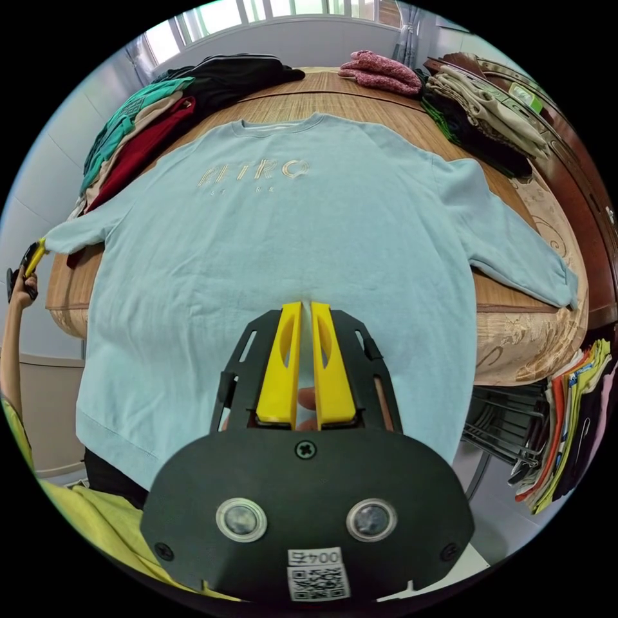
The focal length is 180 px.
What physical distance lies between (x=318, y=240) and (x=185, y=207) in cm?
26.2

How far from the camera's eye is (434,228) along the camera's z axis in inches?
8.19

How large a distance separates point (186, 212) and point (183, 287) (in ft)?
0.499

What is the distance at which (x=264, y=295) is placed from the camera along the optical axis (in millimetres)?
212

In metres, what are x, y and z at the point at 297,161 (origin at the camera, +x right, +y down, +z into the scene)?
(-0.024, -0.273, 0.257)

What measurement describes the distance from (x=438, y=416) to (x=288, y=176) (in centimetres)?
40.6

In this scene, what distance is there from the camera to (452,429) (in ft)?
0.484

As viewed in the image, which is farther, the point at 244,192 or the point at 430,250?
the point at 244,192

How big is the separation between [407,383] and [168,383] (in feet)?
1.093

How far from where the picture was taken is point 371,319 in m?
0.198

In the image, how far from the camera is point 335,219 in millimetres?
225

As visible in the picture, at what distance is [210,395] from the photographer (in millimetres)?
213

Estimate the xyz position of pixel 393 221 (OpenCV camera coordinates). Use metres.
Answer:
(0.119, -0.130, 0.220)

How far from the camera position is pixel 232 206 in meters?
0.240

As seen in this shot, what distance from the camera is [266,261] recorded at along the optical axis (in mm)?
219

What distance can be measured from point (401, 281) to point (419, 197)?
165 mm

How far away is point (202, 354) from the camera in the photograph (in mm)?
213

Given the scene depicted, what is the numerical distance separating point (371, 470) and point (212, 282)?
247 millimetres

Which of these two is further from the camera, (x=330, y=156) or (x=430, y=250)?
(x=330, y=156)

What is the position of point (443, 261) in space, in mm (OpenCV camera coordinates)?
(180, -69, 197)
